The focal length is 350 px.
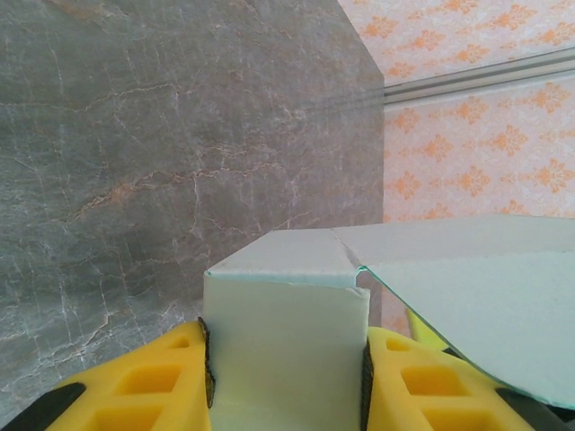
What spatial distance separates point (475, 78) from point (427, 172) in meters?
0.197

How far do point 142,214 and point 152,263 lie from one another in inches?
1.29

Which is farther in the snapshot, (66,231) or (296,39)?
(296,39)

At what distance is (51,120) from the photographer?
0.178 m

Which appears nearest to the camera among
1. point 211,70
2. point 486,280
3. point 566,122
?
point 486,280

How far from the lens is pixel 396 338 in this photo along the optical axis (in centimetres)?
8.2

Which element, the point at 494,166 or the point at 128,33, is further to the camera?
the point at 494,166

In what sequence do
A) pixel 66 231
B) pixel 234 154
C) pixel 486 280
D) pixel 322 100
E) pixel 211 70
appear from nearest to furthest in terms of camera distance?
1. pixel 486 280
2. pixel 66 231
3. pixel 211 70
4. pixel 234 154
5. pixel 322 100

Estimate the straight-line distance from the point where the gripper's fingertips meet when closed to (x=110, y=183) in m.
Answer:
0.161

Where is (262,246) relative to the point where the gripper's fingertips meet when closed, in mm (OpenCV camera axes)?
(-8, -25, 22)

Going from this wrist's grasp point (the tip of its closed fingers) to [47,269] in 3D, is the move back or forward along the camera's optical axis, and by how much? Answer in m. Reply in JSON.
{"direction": "forward", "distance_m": 0.081}

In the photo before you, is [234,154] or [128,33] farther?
[234,154]

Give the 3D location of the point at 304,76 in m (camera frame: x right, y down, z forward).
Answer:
(0.025, -0.166, 0.419)

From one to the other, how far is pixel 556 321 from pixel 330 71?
0.468 metres

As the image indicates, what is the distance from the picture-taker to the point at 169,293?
0.788ft

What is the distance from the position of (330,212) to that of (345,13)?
317 millimetres

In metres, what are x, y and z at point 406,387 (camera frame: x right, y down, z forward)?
(0.022, 0.031, 0.063)

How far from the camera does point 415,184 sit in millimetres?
717

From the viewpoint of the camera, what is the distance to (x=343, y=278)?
78mm

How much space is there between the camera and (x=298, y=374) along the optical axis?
0.080m

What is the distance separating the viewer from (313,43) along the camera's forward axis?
440 mm

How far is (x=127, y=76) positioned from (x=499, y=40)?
632 millimetres

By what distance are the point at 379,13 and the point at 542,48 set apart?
1.000ft

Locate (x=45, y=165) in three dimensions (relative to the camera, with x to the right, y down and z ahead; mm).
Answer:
(-119, -25, 175)

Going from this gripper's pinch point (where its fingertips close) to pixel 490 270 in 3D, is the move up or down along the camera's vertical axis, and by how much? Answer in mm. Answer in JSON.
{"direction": "up", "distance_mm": 22}

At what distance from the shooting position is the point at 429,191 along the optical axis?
0.700 m

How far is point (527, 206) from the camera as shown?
608 mm
